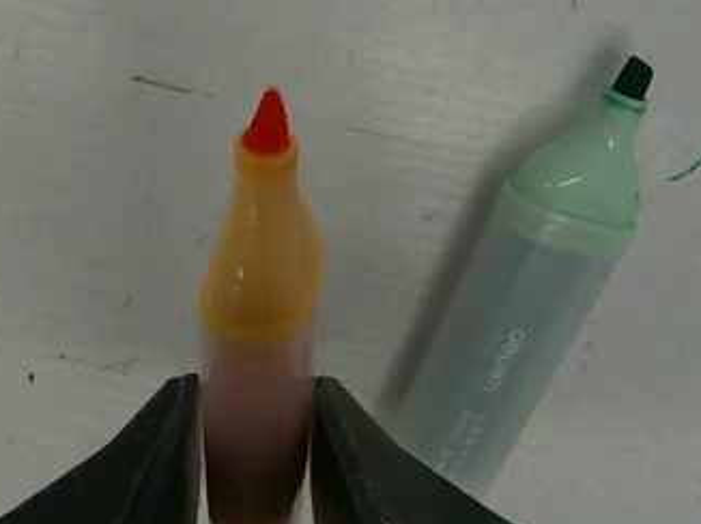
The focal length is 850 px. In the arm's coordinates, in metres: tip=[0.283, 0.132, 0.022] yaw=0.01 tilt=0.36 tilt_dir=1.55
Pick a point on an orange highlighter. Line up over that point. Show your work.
Orange highlighter: at (254, 346)
Where the gripper would land: (252, 353)
Offset right in the image ≈ 0.001 m
Offset up in the image ≈ 0.016 m
Image right, in the arm's axes = (cos(yaw), sin(yaw)) = (cos(0.01), sin(0.01)) = (1.000, 0.010)
Image up, in the arm's axes = (-sin(yaw), cos(yaw)) = (-0.010, 1.000)
Move = offset right × image right + offset up × image up = 0.001 × (1.000, 0.010) + 0.016 × (-0.010, 1.000) = (0.001, 0.016) m
Target = tip + move = (0.283, 0.132) + (0.001, 0.016) = (0.284, 0.148) m
Length of the move = √(0.001² + 0.016²) = 0.016 m
Lined up to begin with (within 0.02 m)? 0.016 < 0.02, so yes
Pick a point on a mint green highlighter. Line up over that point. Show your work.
Mint green highlighter: at (560, 228)
Where the gripper would land: (252, 353)
Offset right in the image ≈ 0.050 m
Offset up in the image ≈ 0.024 m
Image right, in the arm's axes = (cos(yaw), sin(yaw)) = (cos(0.01), sin(0.01)) = (1.000, 0.010)
Image up, in the arm's axes = (-sin(yaw), cos(yaw)) = (-0.010, 1.000)
Move = offset right × image right + offset up × image up = 0.050 × (1.000, 0.010) + 0.024 × (-0.010, 1.000) = (0.050, 0.025) m
Target = tip + move = (0.283, 0.132) + (0.050, 0.025) = (0.333, 0.157) m
Length of the move = √(0.050² + 0.025²) = 0.056 m
Lined up to begin with (within 0.02 m)? 0.056 ≥ 0.02, so no
